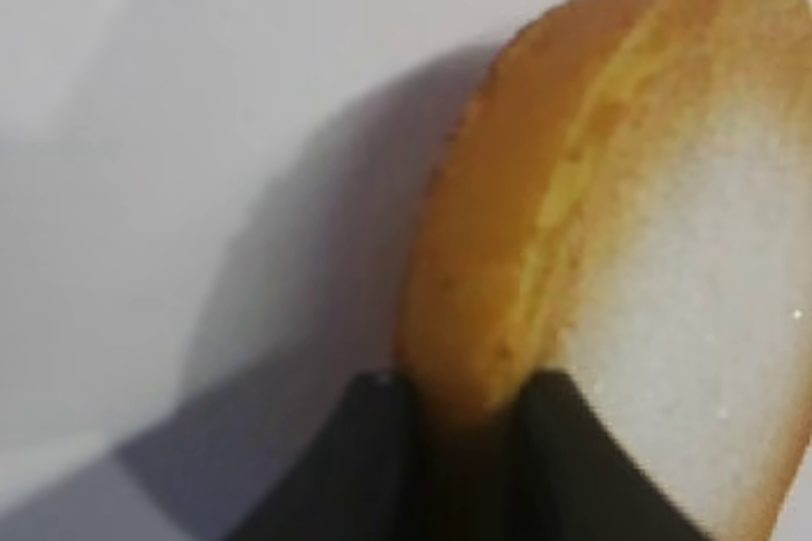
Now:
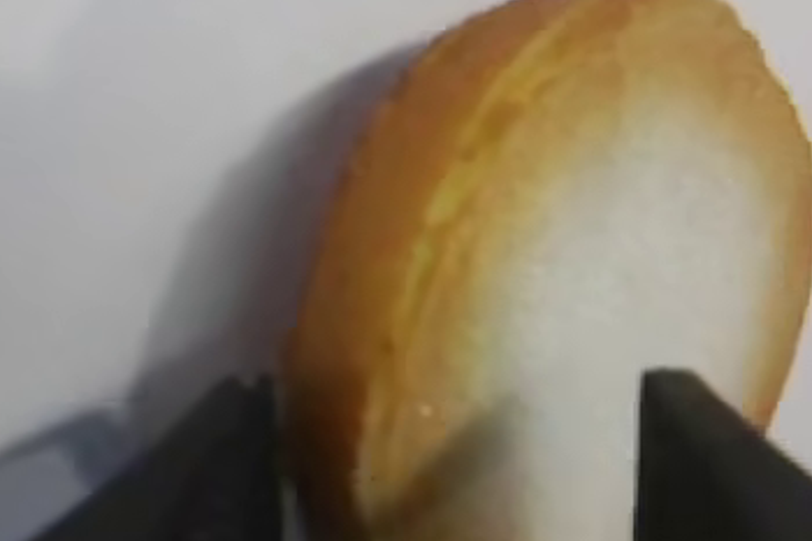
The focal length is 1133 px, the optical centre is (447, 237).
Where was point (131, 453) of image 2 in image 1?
[293, 435]
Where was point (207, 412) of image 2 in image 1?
on the gripper
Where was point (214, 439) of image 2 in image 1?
on the gripper
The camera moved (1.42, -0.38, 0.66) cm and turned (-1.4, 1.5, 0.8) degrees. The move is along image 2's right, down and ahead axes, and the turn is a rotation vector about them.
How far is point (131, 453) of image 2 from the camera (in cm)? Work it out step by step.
In image 1: (293, 435)
Lens distortion: small
With the camera's turn undone = (293, 435) rotated by (1.4, -1.5, -0.8) degrees = (266, 410)
Shift in x = 266 - 131 = 135 px
Pixels from centre = 266 - 447 = -181 px
Depth = (focal length × move right - pixels from centre × move ahead) / shift = (1133 × 1.42 - (-181) × 0.66) / 135 = (1608.86 - (-119.46)) / 135 = 1728.32 / 135 = 12.8 cm
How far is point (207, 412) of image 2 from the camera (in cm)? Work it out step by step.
In image 1: it moves with the camera, so can't triangulate
Estimated depth ≈ 10.7 cm
